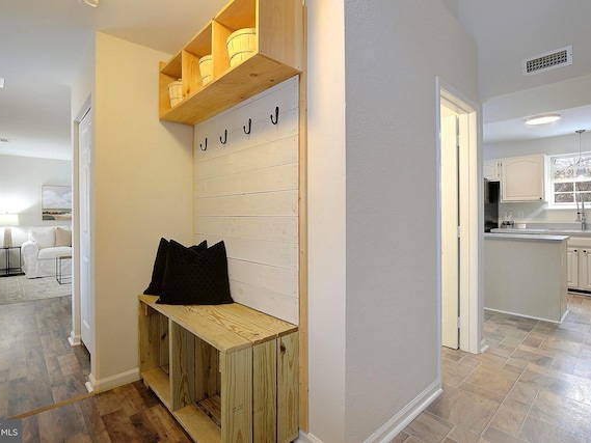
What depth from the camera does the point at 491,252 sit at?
355cm

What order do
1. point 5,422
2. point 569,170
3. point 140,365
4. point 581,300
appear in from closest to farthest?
point 5,422 < point 140,365 < point 581,300 < point 569,170

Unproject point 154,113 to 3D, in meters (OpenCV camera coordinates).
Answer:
(-1.02, -0.78, 2.18)

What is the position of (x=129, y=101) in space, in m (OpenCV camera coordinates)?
(-1.14, -0.82, 2.06)

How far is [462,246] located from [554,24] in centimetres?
181

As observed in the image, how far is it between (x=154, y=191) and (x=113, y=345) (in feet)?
3.55

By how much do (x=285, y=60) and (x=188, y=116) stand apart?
1036 millimetres

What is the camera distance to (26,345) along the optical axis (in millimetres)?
2644

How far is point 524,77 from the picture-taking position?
2569 mm

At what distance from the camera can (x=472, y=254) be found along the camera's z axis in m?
2.50

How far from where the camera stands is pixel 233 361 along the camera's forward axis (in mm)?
1309

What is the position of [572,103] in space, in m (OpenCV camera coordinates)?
(2.47, -1.06, 2.88)

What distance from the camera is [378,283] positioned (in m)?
1.53

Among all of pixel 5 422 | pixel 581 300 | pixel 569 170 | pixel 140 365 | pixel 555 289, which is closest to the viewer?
pixel 5 422

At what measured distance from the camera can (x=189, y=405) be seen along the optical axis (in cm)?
176

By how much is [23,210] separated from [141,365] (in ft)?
20.1

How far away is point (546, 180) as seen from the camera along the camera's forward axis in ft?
16.7

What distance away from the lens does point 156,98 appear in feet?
7.18

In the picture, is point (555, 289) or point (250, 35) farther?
point (555, 289)

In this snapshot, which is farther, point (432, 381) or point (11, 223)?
point (11, 223)

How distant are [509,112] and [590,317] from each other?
240 centimetres

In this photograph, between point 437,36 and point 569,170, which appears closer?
point 437,36

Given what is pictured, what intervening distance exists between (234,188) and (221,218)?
0.82ft
